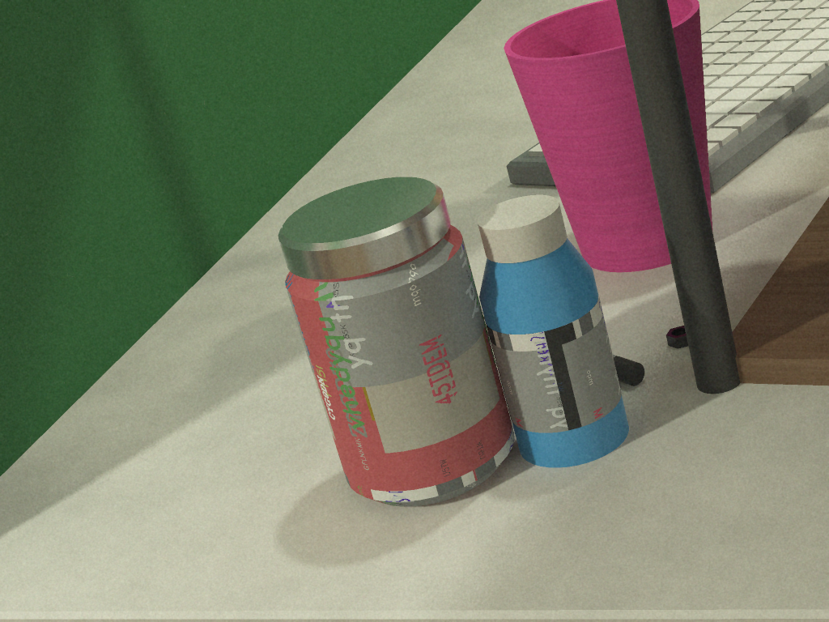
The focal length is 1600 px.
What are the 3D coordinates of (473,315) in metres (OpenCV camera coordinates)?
(0.021, 0.002, 0.575)

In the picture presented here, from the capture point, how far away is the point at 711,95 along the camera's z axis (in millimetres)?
878

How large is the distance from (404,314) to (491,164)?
381 millimetres

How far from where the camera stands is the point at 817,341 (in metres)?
0.60

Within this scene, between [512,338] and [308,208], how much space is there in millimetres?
89

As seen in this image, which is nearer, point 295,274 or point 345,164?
point 295,274

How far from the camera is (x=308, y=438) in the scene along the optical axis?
66.4 centimetres

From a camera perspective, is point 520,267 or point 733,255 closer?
point 520,267

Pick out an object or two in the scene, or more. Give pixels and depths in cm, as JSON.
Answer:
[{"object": "jar", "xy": [397, 341], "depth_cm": 55.7}, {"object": "bottle", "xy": [549, 336], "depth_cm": 56.7}]

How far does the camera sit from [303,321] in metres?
0.57

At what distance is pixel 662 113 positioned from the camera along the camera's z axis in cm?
56.5

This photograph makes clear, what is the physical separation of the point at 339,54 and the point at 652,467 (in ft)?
1.79

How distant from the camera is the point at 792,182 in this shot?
0.78 m

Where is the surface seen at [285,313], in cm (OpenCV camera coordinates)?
(-6.4, 0.1, 79.5)

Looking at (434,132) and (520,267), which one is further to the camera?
(434,132)

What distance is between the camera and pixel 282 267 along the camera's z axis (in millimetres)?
855

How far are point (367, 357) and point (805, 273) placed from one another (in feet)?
0.68

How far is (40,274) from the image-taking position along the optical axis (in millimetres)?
745
